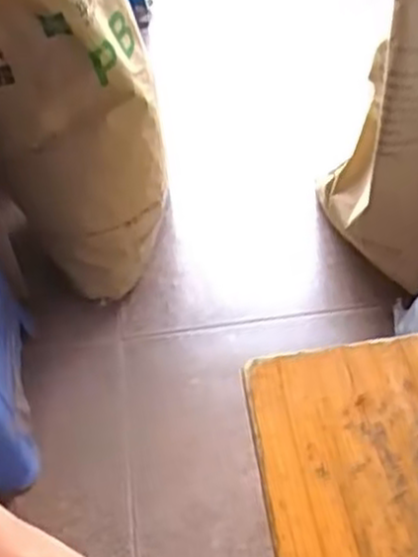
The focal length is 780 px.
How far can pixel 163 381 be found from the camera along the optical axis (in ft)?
4.706

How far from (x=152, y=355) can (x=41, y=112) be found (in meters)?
0.472

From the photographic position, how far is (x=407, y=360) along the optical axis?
0.444 metres

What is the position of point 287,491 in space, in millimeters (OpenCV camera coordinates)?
(41, 111, 400)

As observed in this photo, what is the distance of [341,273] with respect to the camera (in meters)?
1.535

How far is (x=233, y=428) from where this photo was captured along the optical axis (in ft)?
4.231

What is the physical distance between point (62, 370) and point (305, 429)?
1124 millimetres

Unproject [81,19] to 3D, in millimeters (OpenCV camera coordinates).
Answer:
(-196, -398, 1262)

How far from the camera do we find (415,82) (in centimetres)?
119.7

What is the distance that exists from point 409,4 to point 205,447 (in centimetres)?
74.1

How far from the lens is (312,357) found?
0.454 m

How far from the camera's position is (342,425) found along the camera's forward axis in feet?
1.385

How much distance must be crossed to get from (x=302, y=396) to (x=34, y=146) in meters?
1.114

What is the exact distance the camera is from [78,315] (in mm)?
1575

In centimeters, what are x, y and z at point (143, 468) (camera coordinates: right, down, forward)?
(-10.8, 31.8, 129.2)

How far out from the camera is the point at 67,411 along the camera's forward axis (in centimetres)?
142.8
